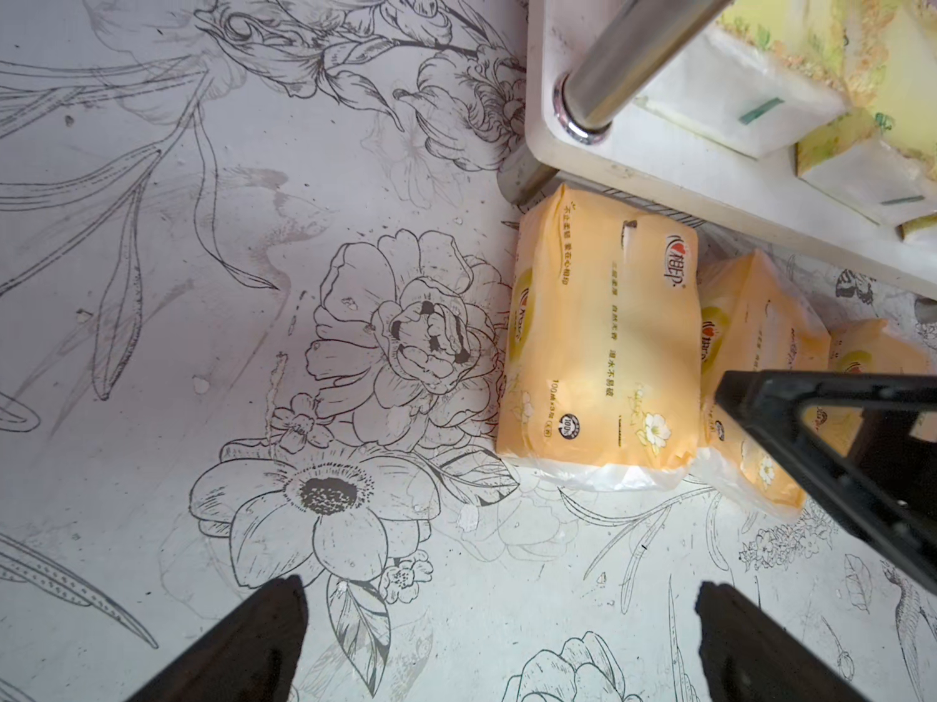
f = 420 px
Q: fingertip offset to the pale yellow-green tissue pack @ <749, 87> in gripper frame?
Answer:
Looks like 10.4 cm right, 10.7 cm up and 14.6 cm forward.
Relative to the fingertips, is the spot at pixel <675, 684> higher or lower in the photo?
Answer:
The spot at pixel <675, 684> is lower in the photo.
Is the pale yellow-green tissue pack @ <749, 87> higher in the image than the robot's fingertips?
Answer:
Yes.
